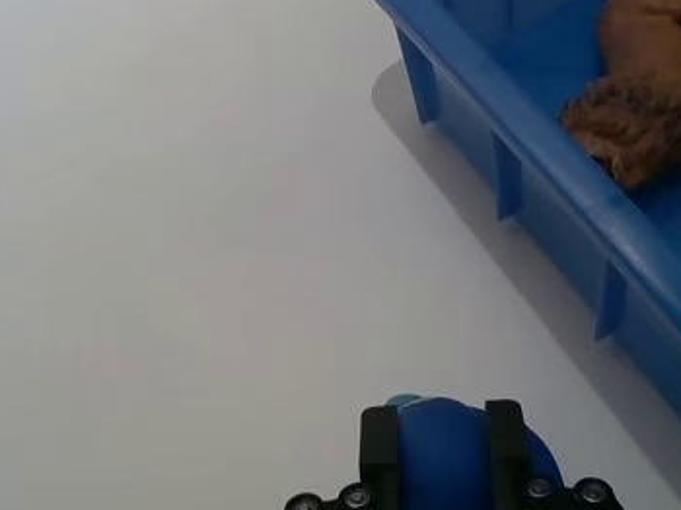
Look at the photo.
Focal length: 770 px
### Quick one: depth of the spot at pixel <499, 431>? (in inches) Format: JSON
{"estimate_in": 6.4}

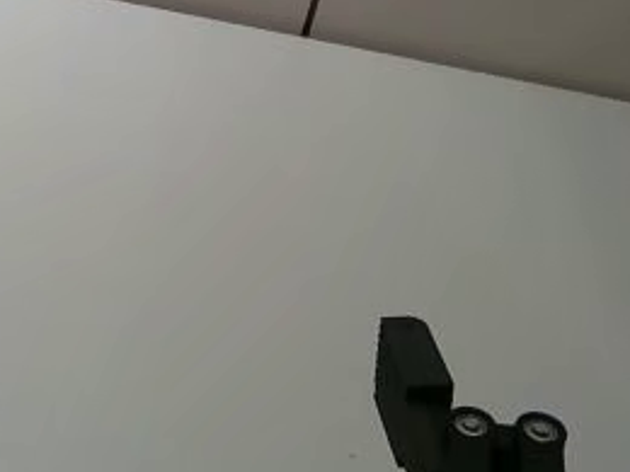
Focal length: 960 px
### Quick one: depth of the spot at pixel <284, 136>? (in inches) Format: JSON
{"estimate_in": 18.8}

